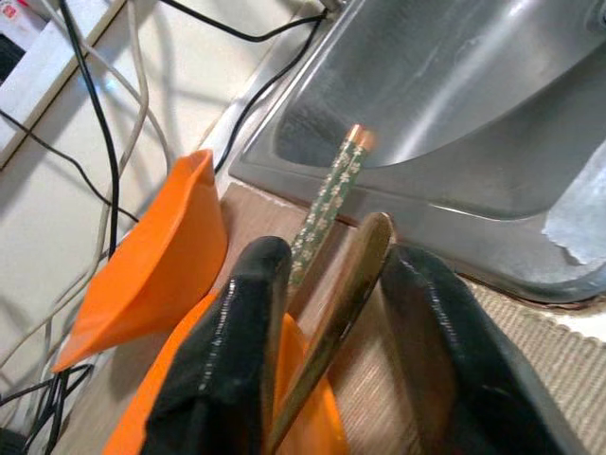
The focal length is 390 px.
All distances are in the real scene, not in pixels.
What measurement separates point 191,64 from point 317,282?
43.6 cm

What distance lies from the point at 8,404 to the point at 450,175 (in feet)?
1.926

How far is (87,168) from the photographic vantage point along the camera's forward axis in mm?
462

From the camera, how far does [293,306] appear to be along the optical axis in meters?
0.167

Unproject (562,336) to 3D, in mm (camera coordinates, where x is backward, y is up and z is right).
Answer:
(-80, -23, 53)

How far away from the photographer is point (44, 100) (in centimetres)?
42.4

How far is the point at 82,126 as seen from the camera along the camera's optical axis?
451 mm

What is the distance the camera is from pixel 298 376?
0.118 m

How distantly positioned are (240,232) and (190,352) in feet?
0.791

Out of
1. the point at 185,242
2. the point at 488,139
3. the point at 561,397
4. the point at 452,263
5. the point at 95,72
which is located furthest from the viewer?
the point at 95,72

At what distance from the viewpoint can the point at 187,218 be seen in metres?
0.246

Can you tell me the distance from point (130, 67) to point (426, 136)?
14.81 inches

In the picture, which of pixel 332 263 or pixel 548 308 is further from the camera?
pixel 332 263

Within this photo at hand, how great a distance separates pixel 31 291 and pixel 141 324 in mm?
320

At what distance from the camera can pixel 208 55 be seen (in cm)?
50.1

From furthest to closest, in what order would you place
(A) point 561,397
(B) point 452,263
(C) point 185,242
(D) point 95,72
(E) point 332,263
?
(D) point 95,72
(C) point 185,242
(E) point 332,263
(B) point 452,263
(A) point 561,397

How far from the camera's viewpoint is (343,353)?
0.414 ft

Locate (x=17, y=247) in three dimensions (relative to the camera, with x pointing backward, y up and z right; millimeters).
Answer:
(-457, -23, -349)

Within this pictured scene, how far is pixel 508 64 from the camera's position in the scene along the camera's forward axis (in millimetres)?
479

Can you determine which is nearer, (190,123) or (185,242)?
(185,242)

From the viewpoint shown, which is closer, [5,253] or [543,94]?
[543,94]

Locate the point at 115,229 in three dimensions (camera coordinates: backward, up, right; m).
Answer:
(-0.447, -0.002, -0.225)
